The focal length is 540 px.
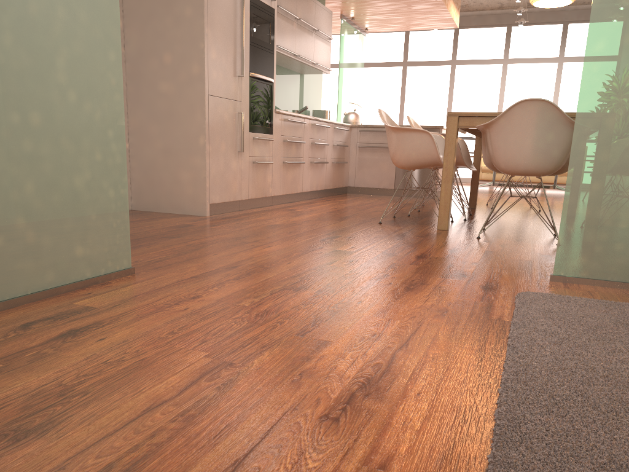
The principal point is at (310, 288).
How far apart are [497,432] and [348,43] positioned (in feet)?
29.3

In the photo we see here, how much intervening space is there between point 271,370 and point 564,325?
0.93 metres

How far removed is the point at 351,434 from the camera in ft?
3.27

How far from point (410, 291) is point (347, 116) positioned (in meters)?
5.78

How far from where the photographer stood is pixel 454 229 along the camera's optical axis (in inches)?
156

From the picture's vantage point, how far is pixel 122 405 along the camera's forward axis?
1.07 meters

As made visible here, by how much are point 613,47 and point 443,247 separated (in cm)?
131

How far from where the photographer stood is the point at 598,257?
2.26 metres

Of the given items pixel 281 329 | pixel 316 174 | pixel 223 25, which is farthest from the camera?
pixel 316 174

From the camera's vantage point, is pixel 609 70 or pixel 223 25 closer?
pixel 609 70

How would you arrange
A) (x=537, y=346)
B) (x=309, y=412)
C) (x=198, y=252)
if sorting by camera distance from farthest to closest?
(x=198, y=252) > (x=537, y=346) > (x=309, y=412)

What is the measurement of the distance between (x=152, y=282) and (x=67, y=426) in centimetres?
113

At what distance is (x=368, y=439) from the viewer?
3.21 ft

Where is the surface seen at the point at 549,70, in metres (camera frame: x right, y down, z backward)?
(4.68, -4.26, -10.62)

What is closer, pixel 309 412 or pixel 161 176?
pixel 309 412

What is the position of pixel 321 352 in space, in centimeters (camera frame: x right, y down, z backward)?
(3, 16, -140)

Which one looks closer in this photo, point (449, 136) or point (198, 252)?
point (198, 252)

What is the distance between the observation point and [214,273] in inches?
88.9

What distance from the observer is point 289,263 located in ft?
8.25

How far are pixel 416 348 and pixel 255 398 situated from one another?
521 mm

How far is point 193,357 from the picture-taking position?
1339 mm

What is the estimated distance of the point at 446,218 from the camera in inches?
152

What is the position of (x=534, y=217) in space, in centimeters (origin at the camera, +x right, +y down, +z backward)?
(207, -65, -500)
